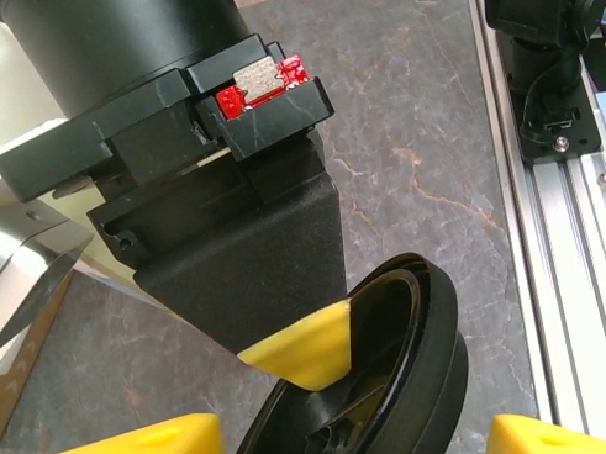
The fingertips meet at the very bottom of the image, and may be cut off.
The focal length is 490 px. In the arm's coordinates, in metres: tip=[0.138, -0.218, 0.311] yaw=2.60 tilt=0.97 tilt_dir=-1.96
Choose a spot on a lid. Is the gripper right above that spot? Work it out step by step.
Lid: at (375, 453)
Spot straight below the gripper: (358, 439)
Offset right in the image ≈ 0.004 m
Offset up in the image ≈ -0.002 m
Image right, in the arm's axes = (cos(yaw), sin(yaw)) = (cos(2.60), sin(2.60)) = (-0.857, 0.516)
Image up, in the arm's axes = (-sin(yaw), cos(yaw)) = (-0.516, -0.857)
Move = offset right × image right + offset up × image up = 0.004 × (-0.857, 0.516) + (-0.002) × (-0.516, -0.857) = (-0.002, 0.004) m
New position = tip + move = (0.138, -0.218) + (-0.002, 0.004) = (0.136, -0.214) m
Distance to move = √((-0.002)² + 0.004²) = 0.004 m
Lined up (within 0.02 m)? 0.004 < 0.02, so yes
